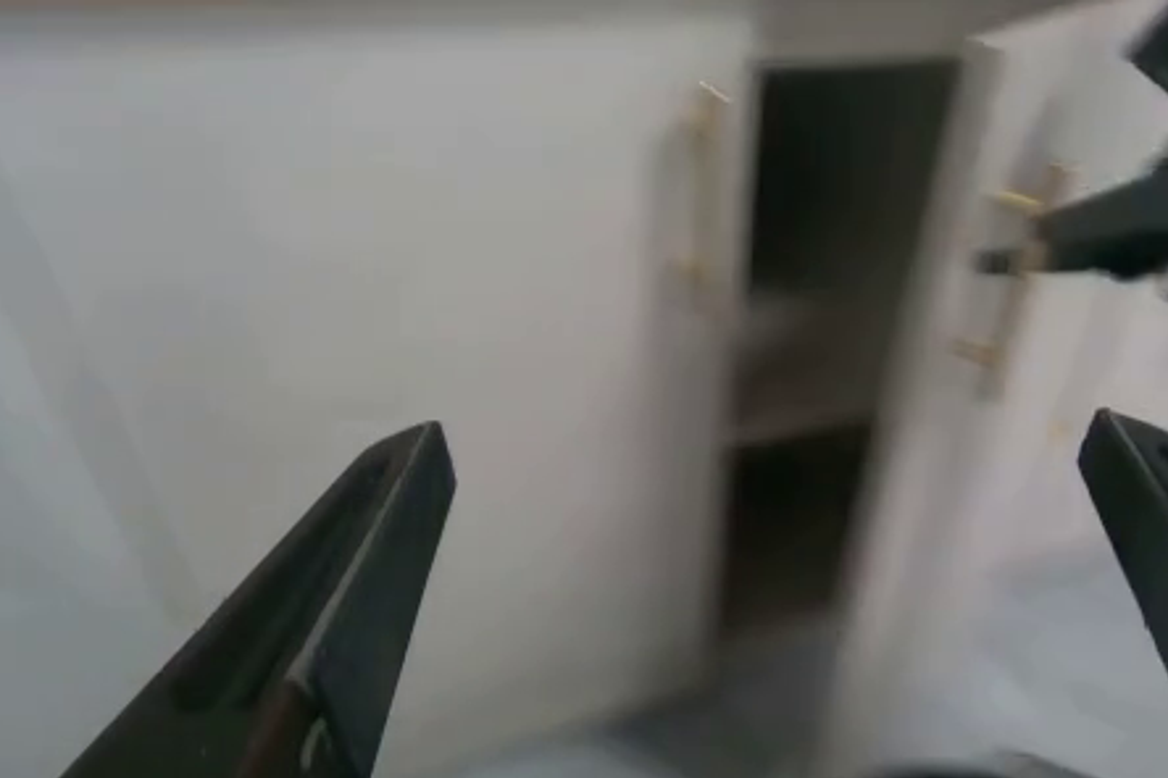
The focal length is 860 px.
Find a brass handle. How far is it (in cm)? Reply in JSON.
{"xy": [714, 101], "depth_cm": 49.5}
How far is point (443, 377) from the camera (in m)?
0.539
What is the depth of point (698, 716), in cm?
97.5
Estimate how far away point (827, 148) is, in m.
0.558
